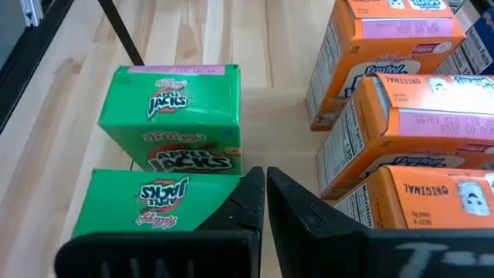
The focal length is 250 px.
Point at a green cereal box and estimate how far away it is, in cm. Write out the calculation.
Location: (170, 115)
Edge pixels: (99, 120), (239, 119)
Apparent size = √((239 − 99)² + (120 − 119)²) = 140 px
Actual size ≈ 7.2 cm
Distance from the camera = focal length × actual size ÷ apparent size = 250 × 7.2 ÷ 140 = 12.9 cm
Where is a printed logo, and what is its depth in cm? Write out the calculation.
Location: (168, 100)
Edge pixels: (150, 98), (187, 98)
Apparent size = 187 − 150 = 37 px
Actual size ≈ 1.9 cm
Distance from the camera = focal length × actual size ÷ apparent size = 250 × 1.9 ÷ 37 = 12.8 cm
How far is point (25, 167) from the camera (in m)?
0.29
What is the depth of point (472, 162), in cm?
14.2
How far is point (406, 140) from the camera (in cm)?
12.3
